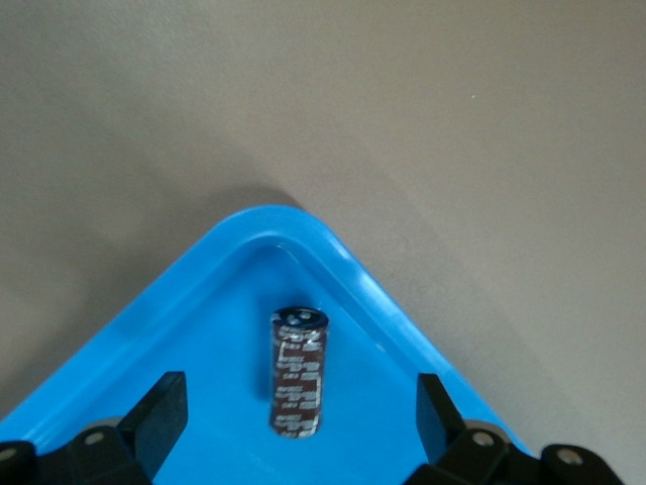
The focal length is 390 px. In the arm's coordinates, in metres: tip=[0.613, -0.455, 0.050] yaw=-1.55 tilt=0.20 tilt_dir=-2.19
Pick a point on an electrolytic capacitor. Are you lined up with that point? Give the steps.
Electrolytic capacitor: at (299, 328)
Spot straight below the gripper: (296, 365)
Offset right in the picture: about 0.001 m
Offset up in the picture: about 0.018 m
Picture right, in the arm's axes = (cos(yaw), sin(yaw)) = (cos(-1.55), sin(-1.55)) = (0.021, -1.000)
Picture up, in the arm's axes = (-sin(yaw), cos(yaw)) = (1.000, 0.021)
Move = offset right * picture right + offset up * picture up = 0.001 * (0.021, -1.000) + 0.018 * (1.000, 0.021) = (0.018, -0.001) m
New position = tip + move = (0.613, -0.455) + (0.018, -0.001) = (0.631, -0.456) m
Distance to move = sqrt(0.018^2 + (-0.001)^2) = 0.018 m
Lined up (within 0.02 m)? 0.018 < 0.02, so yes
